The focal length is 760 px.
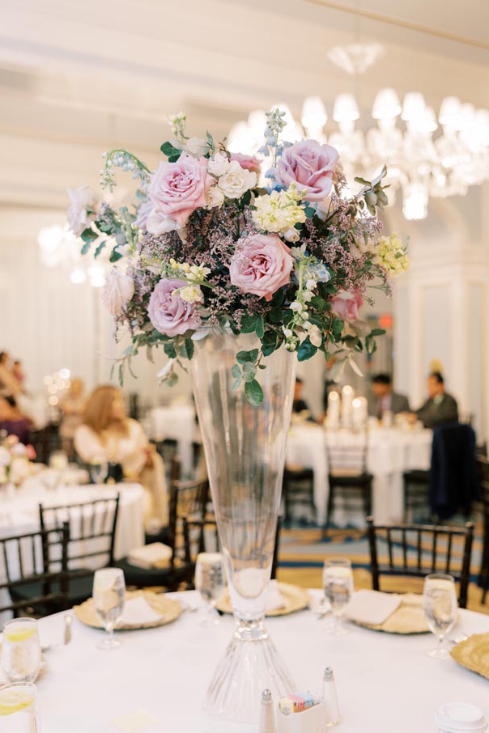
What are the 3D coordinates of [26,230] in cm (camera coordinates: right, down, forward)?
(-354, -221, 1242)

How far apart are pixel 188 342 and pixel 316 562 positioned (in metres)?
4.41

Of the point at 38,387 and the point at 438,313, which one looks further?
the point at 38,387

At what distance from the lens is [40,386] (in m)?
12.8

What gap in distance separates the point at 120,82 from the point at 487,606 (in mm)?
4488

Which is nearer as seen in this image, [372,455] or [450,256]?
[372,455]

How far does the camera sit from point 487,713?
1654mm

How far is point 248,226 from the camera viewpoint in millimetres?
1579

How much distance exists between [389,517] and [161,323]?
5828mm

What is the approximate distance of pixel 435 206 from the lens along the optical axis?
8200 mm

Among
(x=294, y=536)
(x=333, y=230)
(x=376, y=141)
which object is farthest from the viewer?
(x=294, y=536)

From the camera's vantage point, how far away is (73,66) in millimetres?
5456

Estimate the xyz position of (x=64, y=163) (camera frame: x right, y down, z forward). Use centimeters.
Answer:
(-222, -250, 945)

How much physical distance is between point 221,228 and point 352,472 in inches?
214

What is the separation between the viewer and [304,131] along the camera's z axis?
6.56 meters

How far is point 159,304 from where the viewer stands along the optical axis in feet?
5.31

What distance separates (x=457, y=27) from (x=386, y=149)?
1664mm

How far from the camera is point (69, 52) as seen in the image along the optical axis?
541 centimetres

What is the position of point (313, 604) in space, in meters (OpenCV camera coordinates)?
(0.22, 0.74, 2.36)

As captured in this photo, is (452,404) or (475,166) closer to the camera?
(475,166)

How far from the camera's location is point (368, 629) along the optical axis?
2144 mm

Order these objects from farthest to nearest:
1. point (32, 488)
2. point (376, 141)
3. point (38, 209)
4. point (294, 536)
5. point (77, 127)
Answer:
point (38, 209) > point (77, 127) > point (294, 536) > point (376, 141) > point (32, 488)

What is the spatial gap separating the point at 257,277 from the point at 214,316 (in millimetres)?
177
